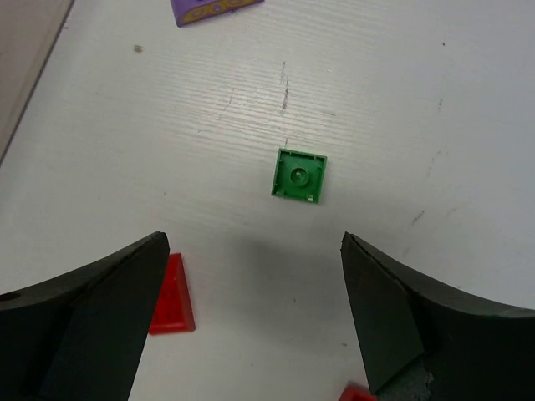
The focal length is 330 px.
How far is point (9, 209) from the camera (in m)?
0.259
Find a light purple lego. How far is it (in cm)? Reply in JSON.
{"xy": [188, 12], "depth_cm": 21.4}
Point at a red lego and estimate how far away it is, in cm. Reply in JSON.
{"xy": [173, 313], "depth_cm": 23.7}
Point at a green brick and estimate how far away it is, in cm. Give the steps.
Pixel: (299, 170)
Endpoints: (295, 199), (303, 152)
Apparent span = √((303 − 295)² + (199 − 152)²) = 48 px
Real span ≈ 3.2 cm
Distance = focal length × real span ÷ apparent span = 330 × 3.2 ÷ 48 = 22.0 cm
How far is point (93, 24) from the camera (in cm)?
23.4
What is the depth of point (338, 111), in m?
0.228
